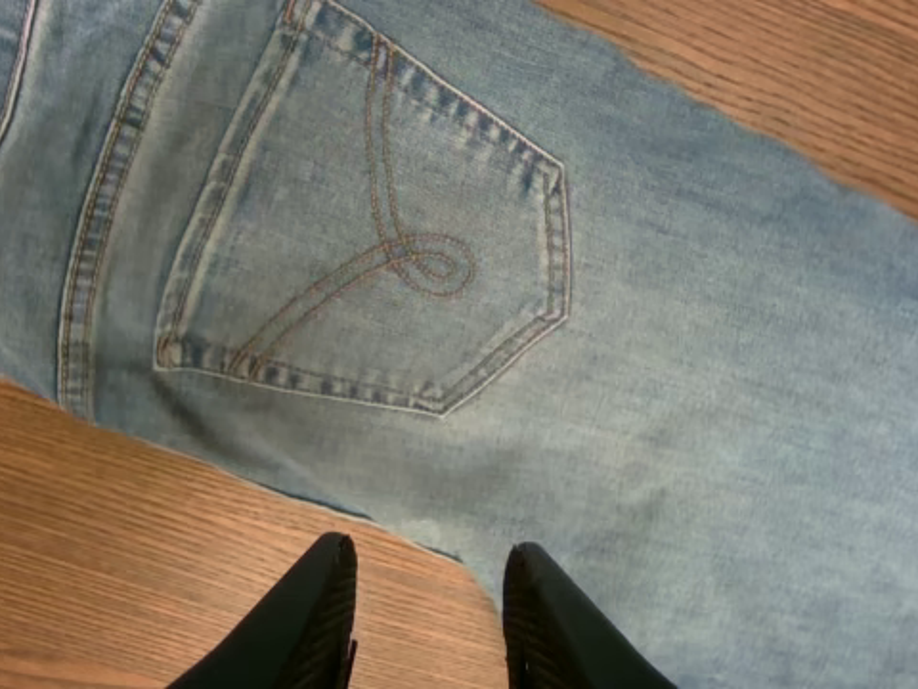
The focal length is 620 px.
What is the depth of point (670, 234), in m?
0.257
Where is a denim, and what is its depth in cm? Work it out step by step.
Location: (362, 245)
Edge pixels: (394, 530), (610, 46)
Size in pixels = √((610 − 394)² + (530 − 46)²) = 530 px
Real size ≈ 22.2 cm
Depth = focal length × real size ÷ size in pixels = 620 × 22.2 ÷ 530 = 26.0 cm
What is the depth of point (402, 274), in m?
0.256
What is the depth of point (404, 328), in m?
0.261
